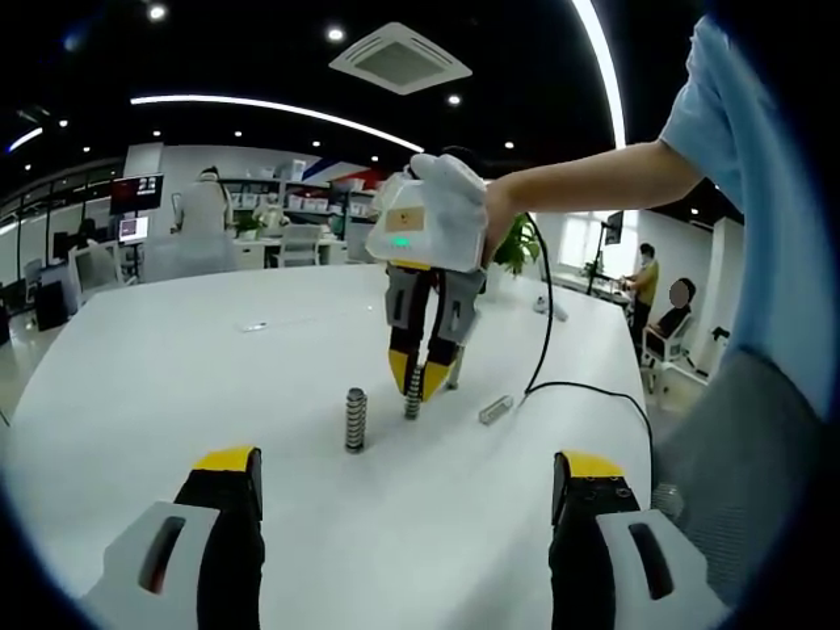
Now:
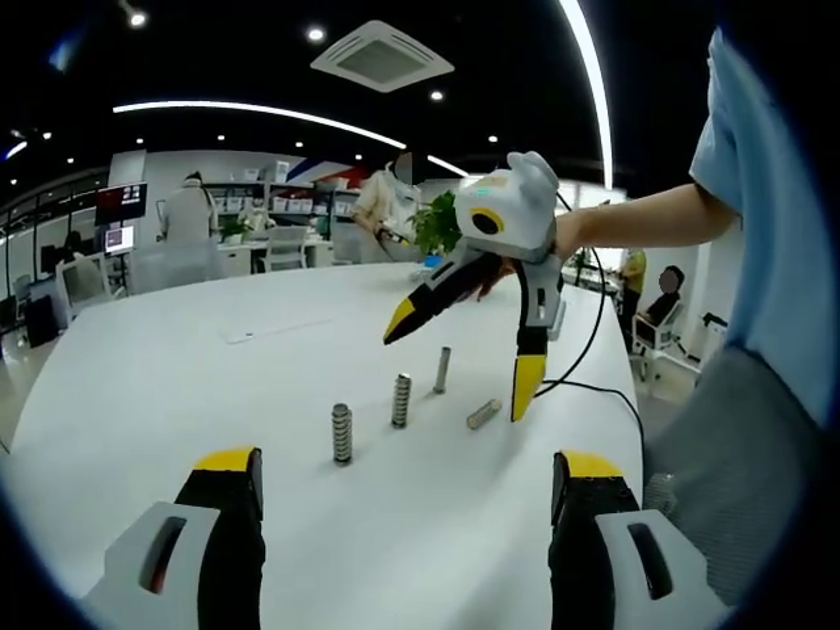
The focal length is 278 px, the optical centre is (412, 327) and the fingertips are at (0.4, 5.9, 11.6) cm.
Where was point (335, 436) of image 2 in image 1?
[348, 421]
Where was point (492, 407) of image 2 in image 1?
[505, 403]
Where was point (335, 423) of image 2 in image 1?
[349, 407]
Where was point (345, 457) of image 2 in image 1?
[357, 444]
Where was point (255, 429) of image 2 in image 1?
[263, 417]
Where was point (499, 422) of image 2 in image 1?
[510, 419]
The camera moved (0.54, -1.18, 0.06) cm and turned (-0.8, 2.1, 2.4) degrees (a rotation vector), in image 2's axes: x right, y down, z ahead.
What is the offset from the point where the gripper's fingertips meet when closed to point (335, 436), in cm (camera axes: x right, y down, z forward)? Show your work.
Match in image 1: (348, 421)
Lens distortion: too large to triangulate
Depth ≈ 19.8 cm
Right of the camera ≈ -6.0 cm
Down from the camera ≈ 8.4 cm
Offset = (right, down, depth) − fingertips = (-6.0, 8.4, 19.8) − (0.4, 5.9, 11.6) = (-6.4, 2.5, 8.2) cm
Would the fingertips close on that exact spot? no
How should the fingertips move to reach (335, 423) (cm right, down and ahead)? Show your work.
Match in image 1: (349, 407)
Lens distortion: too large to triangulate
Depth ≈ 19.3 cm
Right of the camera ≈ -5.8 cm
Down from the camera ≈ 7.1 cm
Offset = (right, down, depth) − fingertips = (-5.8, 7.1, 19.3) − (0.4, 5.9, 11.6) = (-6.2, 1.2, 7.7) cm
Would the fingertips close on that exact spot? no
